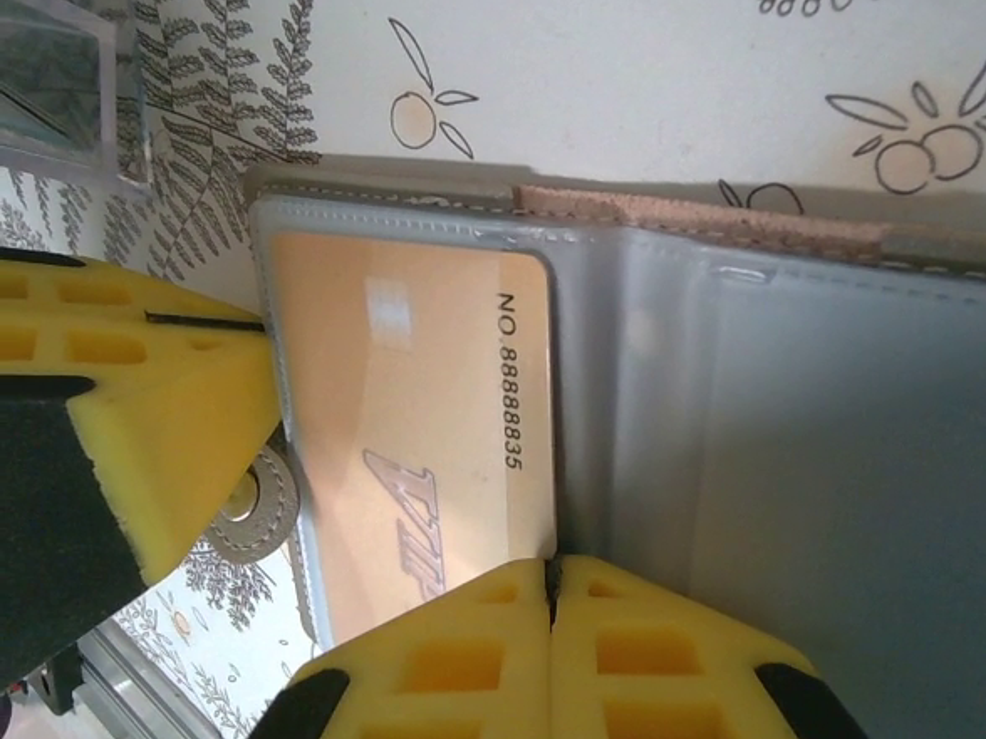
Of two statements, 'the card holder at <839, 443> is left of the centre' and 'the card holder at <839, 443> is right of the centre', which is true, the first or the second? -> the second
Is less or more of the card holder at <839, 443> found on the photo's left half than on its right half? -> less
